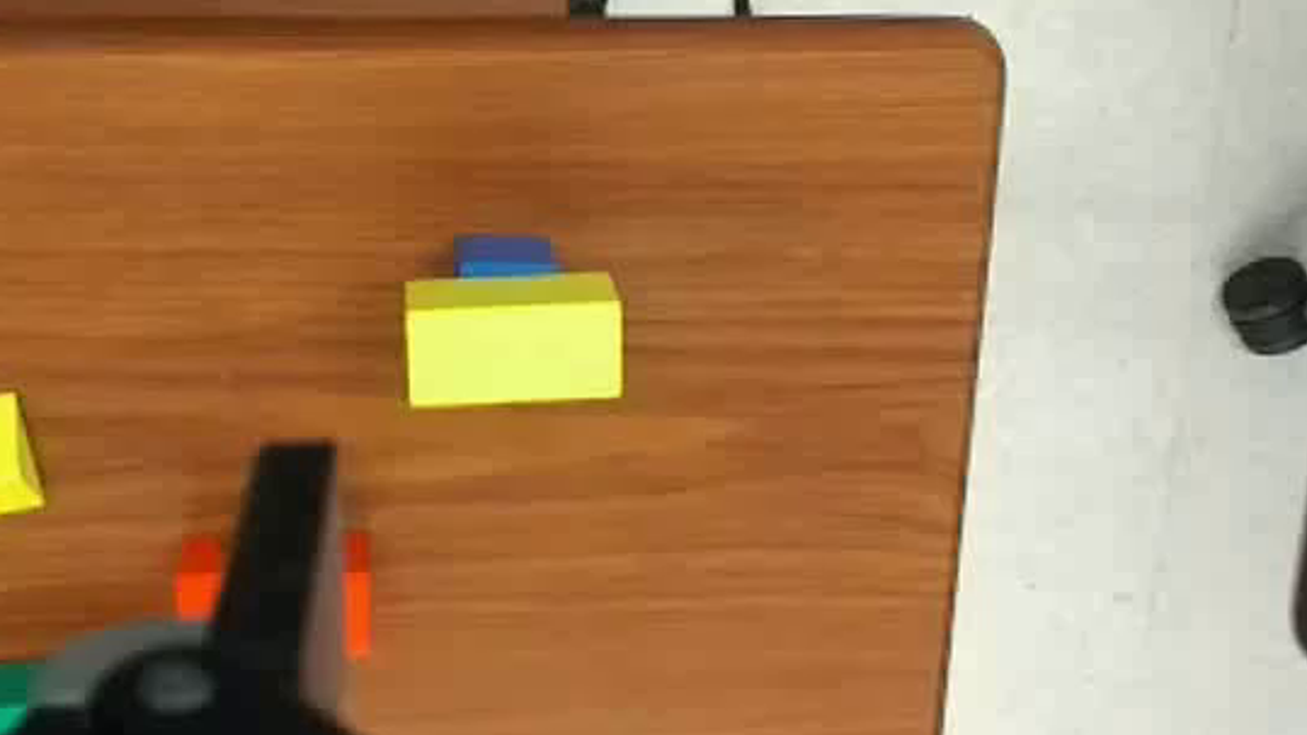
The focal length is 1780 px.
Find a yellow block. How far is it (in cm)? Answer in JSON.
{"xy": [503, 333], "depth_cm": 48.6}
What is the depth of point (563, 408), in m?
0.573
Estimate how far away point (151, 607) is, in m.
0.585
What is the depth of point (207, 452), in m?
0.570
